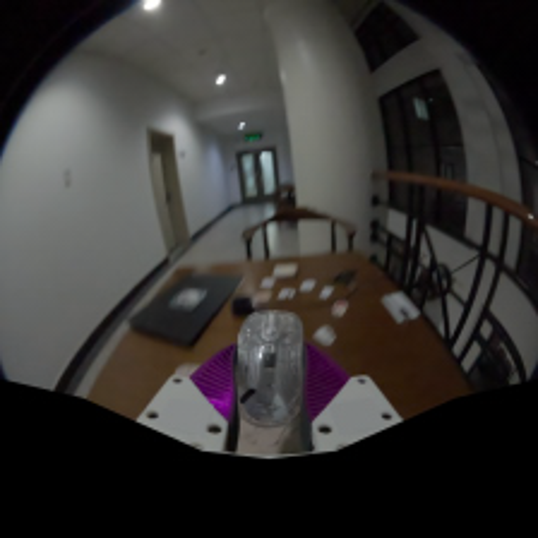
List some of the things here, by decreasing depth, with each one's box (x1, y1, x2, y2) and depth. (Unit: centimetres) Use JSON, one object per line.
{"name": "glass double door", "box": [238, 149, 279, 202], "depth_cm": 614.3}
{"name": "wooden chair", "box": [243, 207, 355, 259], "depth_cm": 141.0}
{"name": "small white card", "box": [259, 276, 276, 291], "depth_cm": 61.2}
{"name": "small white card", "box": [300, 279, 317, 293], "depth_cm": 56.2}
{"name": "small white card", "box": [279, 288, 295, 300], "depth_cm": 54.1}
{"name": "black laptop", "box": [130, 274, 243, 346], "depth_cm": 48.1}
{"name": "small white card", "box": [382, 293, 420, 324], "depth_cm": 42.6}
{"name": "small white card", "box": [315, 324, 336, 346], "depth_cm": 38.9}

